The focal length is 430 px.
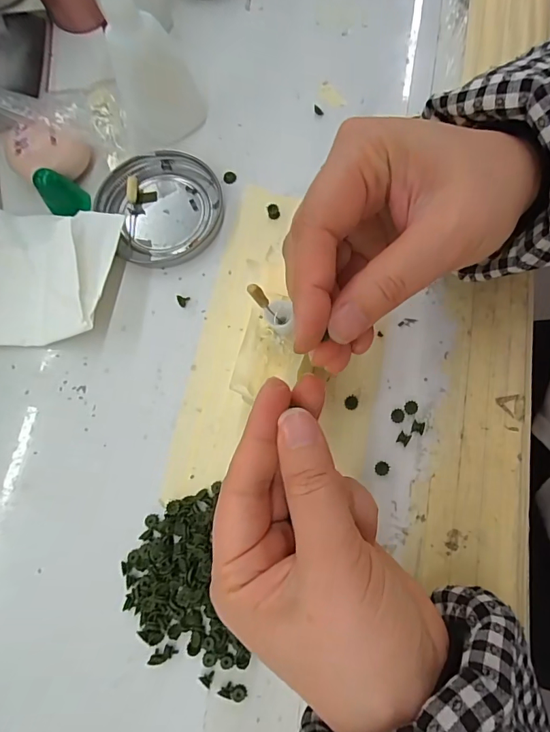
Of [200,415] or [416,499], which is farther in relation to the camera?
[200,415]

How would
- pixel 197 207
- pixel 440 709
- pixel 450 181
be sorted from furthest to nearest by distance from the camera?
pixel 197 207 → pixel 450 181 → pixel 440 709

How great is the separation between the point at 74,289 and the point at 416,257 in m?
0.196

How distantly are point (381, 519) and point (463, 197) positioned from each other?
0.537 ft

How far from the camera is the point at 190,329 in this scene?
0.273 meters

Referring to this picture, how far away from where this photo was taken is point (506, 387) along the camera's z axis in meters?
0.226

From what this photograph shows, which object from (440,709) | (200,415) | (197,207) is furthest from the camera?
(197,207)

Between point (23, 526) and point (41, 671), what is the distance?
0.073 meters

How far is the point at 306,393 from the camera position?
0.174 metres

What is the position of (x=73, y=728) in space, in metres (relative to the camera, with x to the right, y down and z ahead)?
(-0.095, 0.180, 0.226)

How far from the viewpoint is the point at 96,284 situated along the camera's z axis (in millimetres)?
270

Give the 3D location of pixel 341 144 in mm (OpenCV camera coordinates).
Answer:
(27, -81, 158)

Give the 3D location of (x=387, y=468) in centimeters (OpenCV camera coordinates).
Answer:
(6.5, 5.7, 22.5)

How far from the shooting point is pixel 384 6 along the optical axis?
318 mm

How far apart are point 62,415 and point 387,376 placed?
0.190 m

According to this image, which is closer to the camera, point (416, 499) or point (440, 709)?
point (440, 709)

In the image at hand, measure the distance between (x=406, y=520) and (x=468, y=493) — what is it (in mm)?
38

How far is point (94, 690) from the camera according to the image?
228mm

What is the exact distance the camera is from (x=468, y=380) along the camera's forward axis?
232mm

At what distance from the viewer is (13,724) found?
0.232 meters

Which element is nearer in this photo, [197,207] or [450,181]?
[450,181]

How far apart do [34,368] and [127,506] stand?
10.2cm

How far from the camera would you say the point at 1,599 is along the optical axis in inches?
9.75
